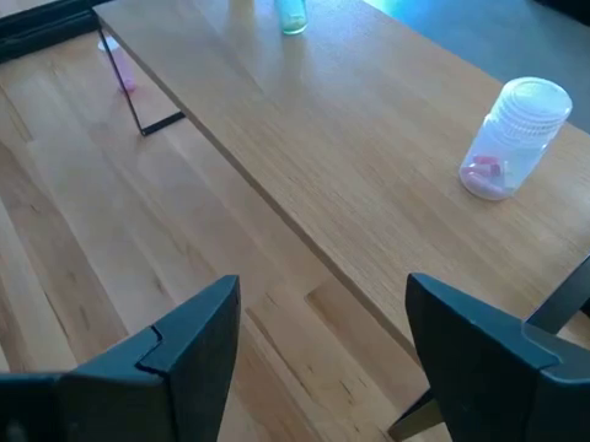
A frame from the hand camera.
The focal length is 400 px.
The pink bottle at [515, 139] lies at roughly 20.0 centimeters from the camera.
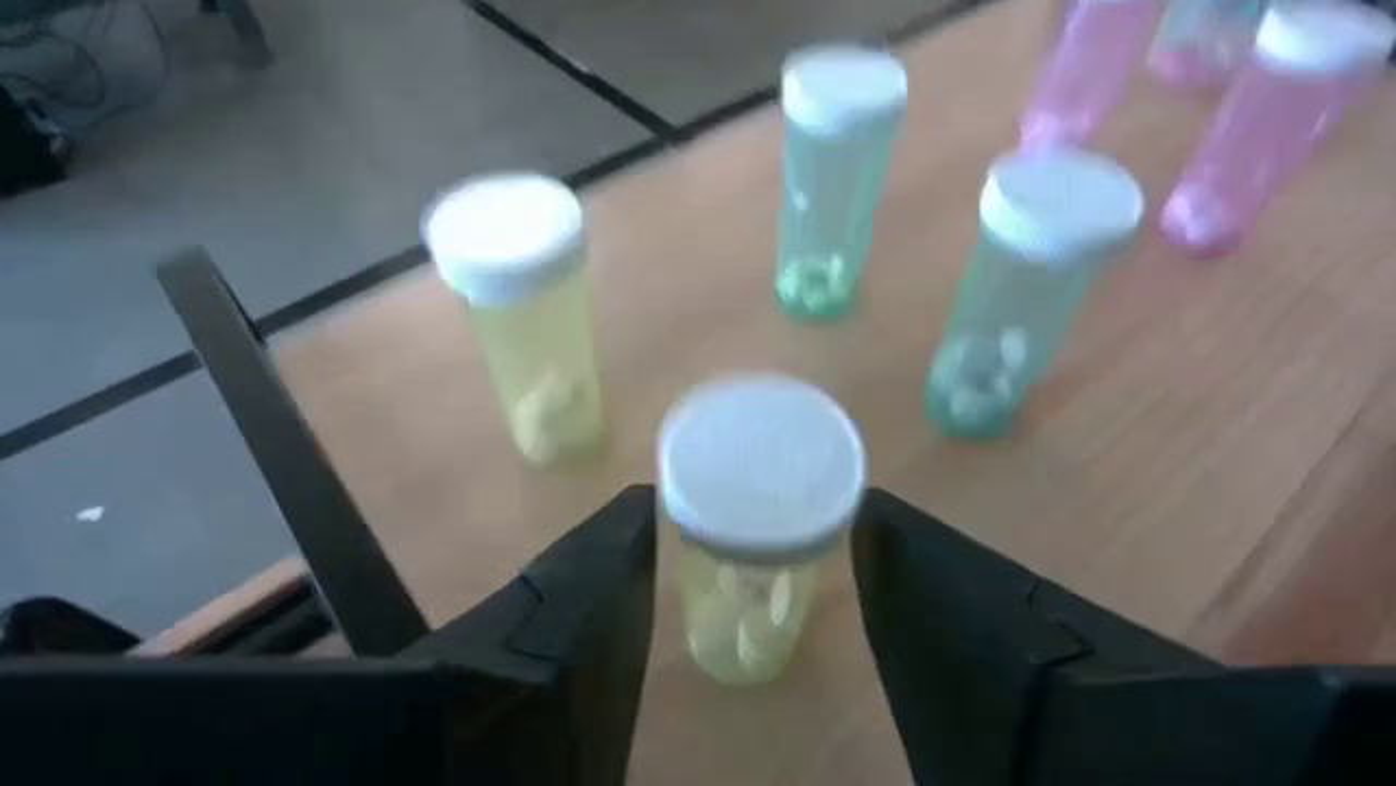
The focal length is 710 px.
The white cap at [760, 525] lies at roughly 8.6 centimeters from the camera.
